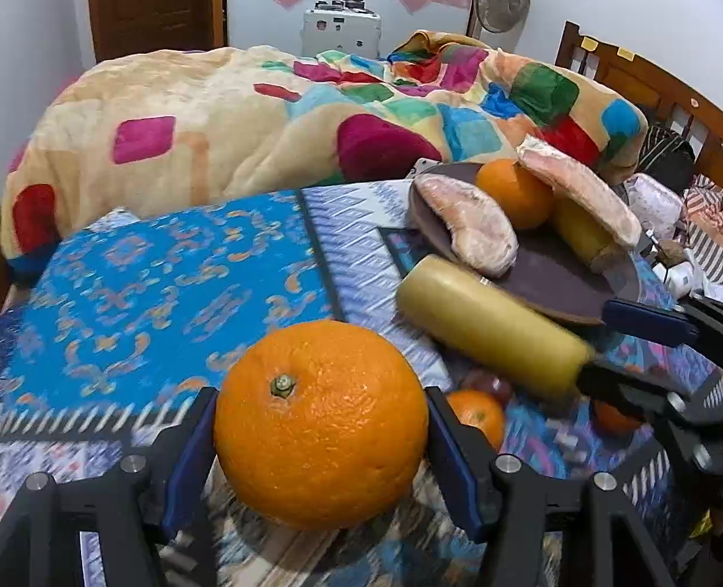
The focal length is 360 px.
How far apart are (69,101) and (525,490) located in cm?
72.0

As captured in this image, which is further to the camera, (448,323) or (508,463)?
(448,323)

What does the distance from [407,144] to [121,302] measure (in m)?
0.374

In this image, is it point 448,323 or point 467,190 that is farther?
point 467,190

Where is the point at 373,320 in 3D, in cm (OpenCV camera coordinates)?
(0.6, 1.4, 18.8)

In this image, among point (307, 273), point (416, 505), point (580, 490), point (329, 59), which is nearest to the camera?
point (580, 490)

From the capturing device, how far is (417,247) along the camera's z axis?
23.3 centimetres

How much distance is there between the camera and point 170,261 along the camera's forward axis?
202mm

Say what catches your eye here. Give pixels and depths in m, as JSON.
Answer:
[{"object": "large orange", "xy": [321, 424], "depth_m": 0.082}, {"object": "colourful blanket", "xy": [321, 120], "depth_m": 0.404}, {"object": "patterned blue cloth", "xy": [182, 288], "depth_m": 0.188}]

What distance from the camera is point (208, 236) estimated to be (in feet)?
0.723

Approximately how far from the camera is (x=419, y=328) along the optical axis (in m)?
0.187

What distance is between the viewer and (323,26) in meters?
1.274

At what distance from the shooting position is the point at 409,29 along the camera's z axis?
1635 millimetres

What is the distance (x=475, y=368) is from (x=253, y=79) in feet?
2.133

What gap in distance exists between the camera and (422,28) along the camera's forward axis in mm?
1641

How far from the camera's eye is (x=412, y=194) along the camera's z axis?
0.243m

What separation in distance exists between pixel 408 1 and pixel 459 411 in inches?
86.87

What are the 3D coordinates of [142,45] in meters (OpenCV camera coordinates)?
(-1.407, -1.711, 1.618)
